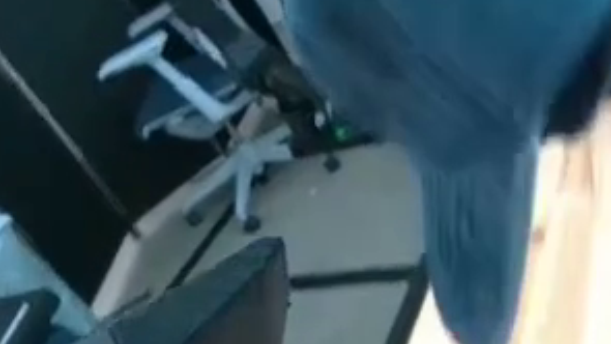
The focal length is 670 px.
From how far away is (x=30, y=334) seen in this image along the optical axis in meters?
1.54

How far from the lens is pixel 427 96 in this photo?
4.55 inches

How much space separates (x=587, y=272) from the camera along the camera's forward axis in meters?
0.49

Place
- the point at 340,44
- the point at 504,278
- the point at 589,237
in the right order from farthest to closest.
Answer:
the point at 589,237
the point at 504,278
the point at 340,44

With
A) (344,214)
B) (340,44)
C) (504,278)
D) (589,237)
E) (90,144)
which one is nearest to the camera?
(340,44)

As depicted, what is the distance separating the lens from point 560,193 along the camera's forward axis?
58.3 cm

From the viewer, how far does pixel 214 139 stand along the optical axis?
3.50m

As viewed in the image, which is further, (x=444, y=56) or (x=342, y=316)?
(x=342, y=316)

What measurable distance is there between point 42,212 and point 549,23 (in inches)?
118.20

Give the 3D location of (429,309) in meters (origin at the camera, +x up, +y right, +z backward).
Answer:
(-0.114, 0.103, -0.550)

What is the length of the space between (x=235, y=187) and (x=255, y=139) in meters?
0.24

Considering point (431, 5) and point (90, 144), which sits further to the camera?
point (90, 144)

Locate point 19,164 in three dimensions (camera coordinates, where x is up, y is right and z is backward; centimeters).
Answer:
(3.0, -107.4, -286.5)

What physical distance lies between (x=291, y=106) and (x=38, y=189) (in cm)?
228.2

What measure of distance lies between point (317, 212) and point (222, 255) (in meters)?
0.43

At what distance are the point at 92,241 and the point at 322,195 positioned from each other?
104.1 centimetres

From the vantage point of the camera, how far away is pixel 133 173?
3341 millimetres

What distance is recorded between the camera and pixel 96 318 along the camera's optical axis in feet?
9.66

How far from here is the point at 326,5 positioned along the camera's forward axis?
11.5 cm

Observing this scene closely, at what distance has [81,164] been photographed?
3190 millimetres

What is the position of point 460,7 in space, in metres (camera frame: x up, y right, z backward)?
(0.025, 0.024, -0.101)
